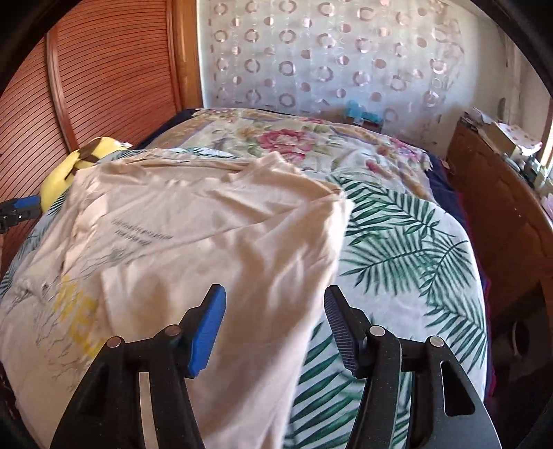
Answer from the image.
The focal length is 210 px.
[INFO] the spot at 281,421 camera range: 9 cm
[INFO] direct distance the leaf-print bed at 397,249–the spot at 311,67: 187 cm
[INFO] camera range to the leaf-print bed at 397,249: 19 cm
